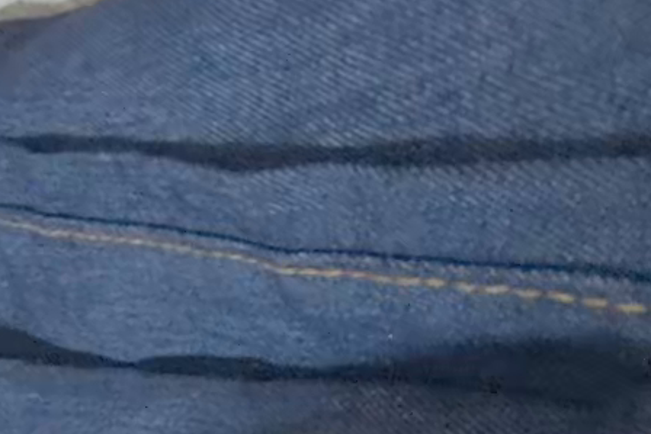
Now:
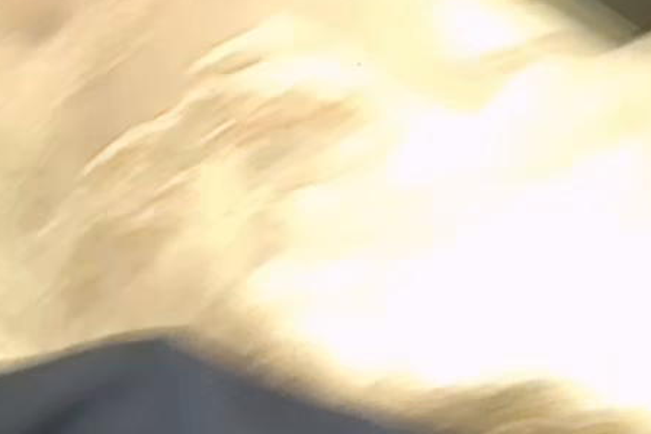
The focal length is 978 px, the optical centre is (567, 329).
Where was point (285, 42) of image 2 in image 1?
out of view
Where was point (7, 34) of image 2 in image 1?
out of view
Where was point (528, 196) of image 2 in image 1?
out of view
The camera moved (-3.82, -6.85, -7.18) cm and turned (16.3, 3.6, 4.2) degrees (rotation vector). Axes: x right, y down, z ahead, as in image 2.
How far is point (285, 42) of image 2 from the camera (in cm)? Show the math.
In image 1: out of view, so can't triangulate
Estimated depth ≈ 27.1 cm
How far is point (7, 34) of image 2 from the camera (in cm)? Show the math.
In image 1: out of view, so can't triangulate
Estimated depth ≈ 33.7 cm
